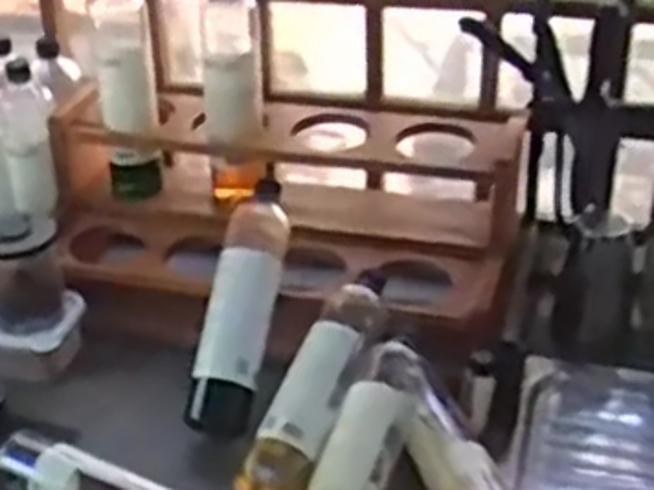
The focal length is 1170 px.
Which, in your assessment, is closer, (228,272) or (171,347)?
(228,272)

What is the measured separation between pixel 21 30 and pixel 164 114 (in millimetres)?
223

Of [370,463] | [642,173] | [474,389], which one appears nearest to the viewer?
[370,463]

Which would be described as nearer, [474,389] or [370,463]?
[370,463]

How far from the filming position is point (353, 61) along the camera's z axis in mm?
1347

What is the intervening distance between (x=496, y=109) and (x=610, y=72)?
13.0cm

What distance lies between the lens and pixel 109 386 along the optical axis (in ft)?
4.288

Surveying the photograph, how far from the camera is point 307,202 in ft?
4.737

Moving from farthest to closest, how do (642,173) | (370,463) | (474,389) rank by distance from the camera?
(642,173)
(474,389)
(370,463)

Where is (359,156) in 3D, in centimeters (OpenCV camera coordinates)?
(3.5, -9.8, 132.2)

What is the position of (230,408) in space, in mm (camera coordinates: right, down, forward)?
(-96, 163, 1158)

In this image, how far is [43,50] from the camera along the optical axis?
1422 mm

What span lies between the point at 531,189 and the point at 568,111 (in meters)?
0.133

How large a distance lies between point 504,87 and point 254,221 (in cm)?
31.4

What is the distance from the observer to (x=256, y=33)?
53.38 inches

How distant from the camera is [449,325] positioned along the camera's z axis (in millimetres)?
1158

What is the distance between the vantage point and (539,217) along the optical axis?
138.9 cm

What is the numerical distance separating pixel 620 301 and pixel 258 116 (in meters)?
0.457

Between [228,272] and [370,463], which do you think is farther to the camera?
[228,272]

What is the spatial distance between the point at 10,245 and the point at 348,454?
452mm

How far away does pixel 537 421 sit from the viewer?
4.206 ft

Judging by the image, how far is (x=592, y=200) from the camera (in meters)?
1.313

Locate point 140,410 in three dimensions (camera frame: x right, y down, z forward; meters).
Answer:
(-0.212, 0.188, 1.313)
